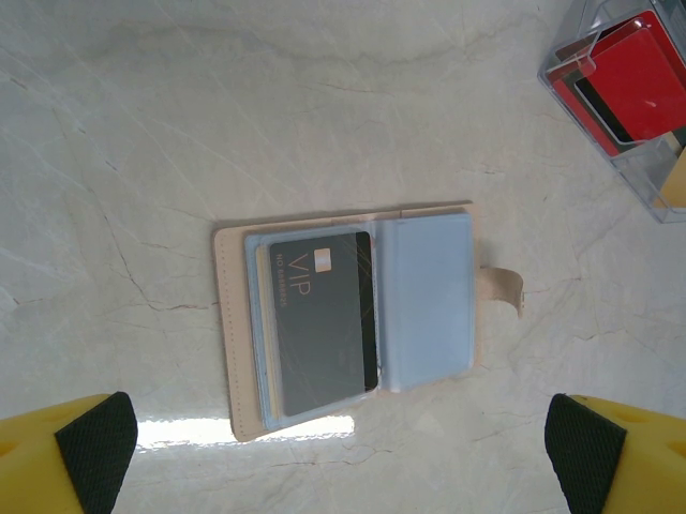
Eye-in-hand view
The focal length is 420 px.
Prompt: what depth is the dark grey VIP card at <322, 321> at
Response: about 20.8 cm

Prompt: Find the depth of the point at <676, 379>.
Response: about 41.0 cm

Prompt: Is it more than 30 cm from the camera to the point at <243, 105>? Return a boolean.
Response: false

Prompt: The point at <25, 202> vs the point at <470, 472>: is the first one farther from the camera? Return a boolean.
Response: false

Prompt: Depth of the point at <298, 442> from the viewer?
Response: about 22.1 cm

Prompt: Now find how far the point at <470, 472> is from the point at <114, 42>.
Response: about 31.8 cm

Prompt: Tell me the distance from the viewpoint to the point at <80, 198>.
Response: about 16.3 cm

